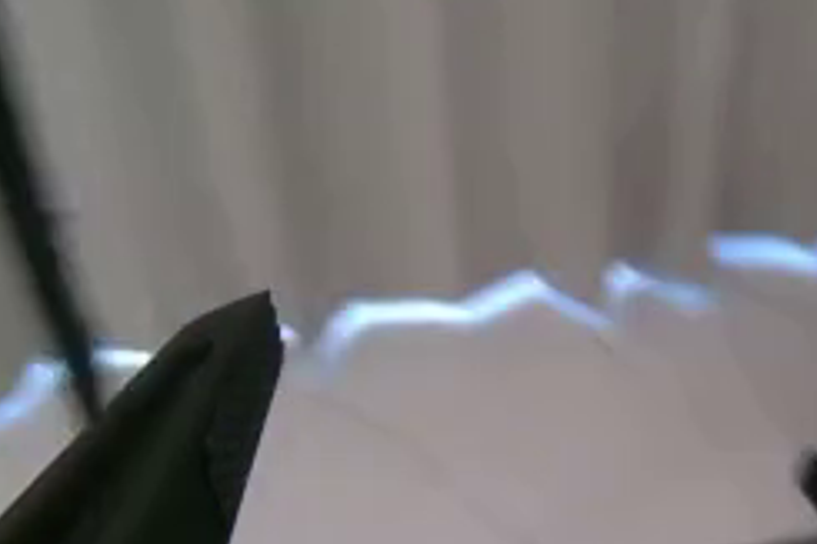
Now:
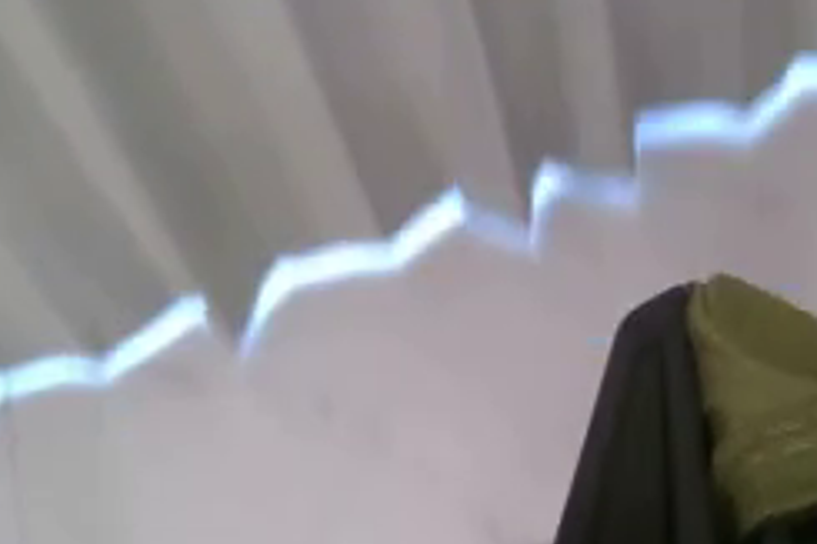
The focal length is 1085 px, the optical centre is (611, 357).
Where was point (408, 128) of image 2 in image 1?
[513, 196]
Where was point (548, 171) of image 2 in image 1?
[622, 270]
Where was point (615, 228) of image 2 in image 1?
[692, 327]
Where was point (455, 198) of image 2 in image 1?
[534, 275]
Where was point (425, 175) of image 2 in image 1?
[513, 246]
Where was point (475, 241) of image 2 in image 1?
[552, 316]
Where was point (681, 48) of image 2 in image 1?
[769, 178]
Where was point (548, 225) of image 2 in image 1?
[625, 314]
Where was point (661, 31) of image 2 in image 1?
[755, 158]
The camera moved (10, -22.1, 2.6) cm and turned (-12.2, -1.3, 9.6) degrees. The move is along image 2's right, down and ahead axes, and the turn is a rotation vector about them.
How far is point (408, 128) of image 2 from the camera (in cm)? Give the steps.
In image 1: (513, 196)
Lens distortion: small
Corrected for the turn = (513, 196) rotated by (12.2, 1.3, -9.6) degrees = (486, -32)
Parallax in y = -32 - 128 = -160 px
Pixels from centre = -32 - 357 = -389 px
Depth = (focal length * move down - pixels from centre * move ahead) / parallax = (1085 * (-22.1) - (-389) * 2.6) / (-160) = (-23978.5 - (-1011.4)) / (-160) = -22967.1 / (-160) = 143.5 cm
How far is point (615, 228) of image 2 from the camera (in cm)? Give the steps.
In image 1: (692, 327)
Lens distortion: small
Corrected for the turn = (692, 327) rotated by (12.2, 1.3, -9.6) degrees = (693, 76)
Parallax in y = 76 - 228 = -152 px
Pixels from centre = 76 - 357 = -281 px
Depth = (focal length * move down - pixels from centre * move ahead) / parallax = (1085 * (-22.1) - (-281) * 2.6) / (-152) = (-23978.5 - (-730.6)) / (-152) = -23247.9 / (-152) = 152.9 cm
